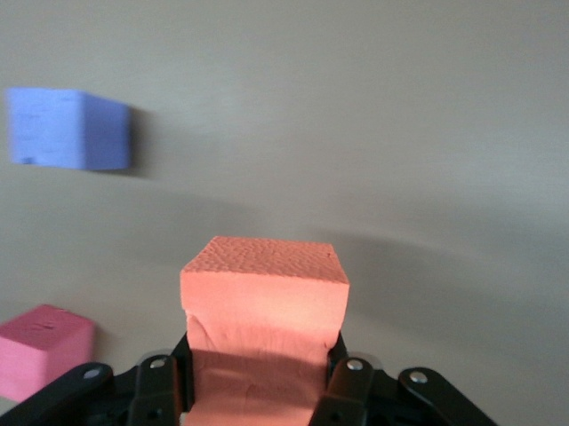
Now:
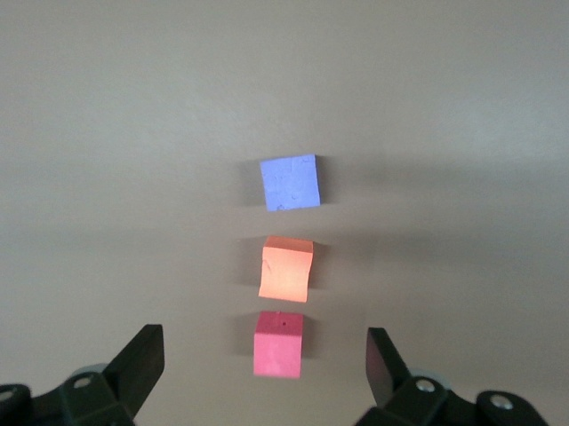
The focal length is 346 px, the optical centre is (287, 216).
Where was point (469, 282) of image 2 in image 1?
hidden
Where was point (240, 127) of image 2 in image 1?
[40, 49]
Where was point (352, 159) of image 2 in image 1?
[177, 122]
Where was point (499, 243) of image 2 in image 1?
[365, 287]
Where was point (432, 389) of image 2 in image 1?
on the gripper
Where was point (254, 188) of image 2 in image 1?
hidden
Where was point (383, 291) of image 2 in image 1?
hidden
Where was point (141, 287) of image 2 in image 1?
out of view
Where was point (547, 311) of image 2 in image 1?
hidden
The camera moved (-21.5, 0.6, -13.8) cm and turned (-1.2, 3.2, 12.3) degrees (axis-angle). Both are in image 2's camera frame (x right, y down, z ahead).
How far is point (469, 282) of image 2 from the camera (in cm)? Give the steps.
Same point in image 1: hidden, so can't triangulate
Depth ≈ 46.1 cm
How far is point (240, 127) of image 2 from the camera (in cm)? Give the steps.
Same point in image 1: (40, 49)
Lens distortion: small
Without the rotation = (40, 49) rotated by (1.2, -3.2, -12.3) degrees = (-26, 94)
Parallax in x = -26 - 240 = -266 px
Pixels from centre = -26 - 287 = -313 px
Depth = (focal length × move right - pixels from centre × move ahead) / parallax = (346 × (-21.5) - (-313) × (-13.8)) / (-266) = (-7439 - 4319.4) / (-266) = -11758.4 / (-266) = 44.2 cm
